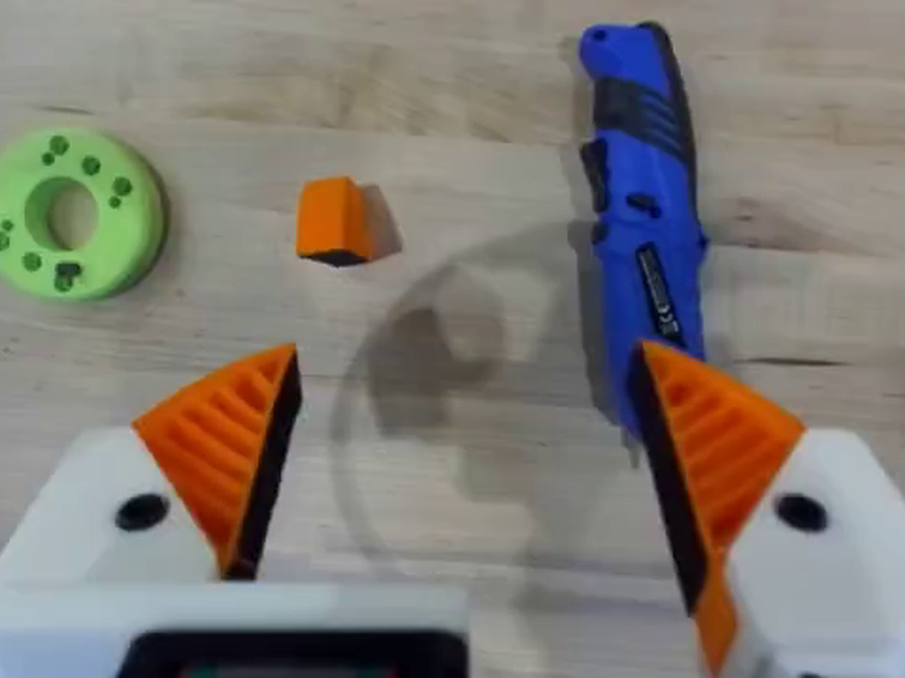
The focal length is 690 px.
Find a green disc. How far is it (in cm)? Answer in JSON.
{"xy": [59, 159], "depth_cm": 34.7}
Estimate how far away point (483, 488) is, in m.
0.371
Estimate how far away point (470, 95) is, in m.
0.363
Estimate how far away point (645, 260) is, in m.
0.322
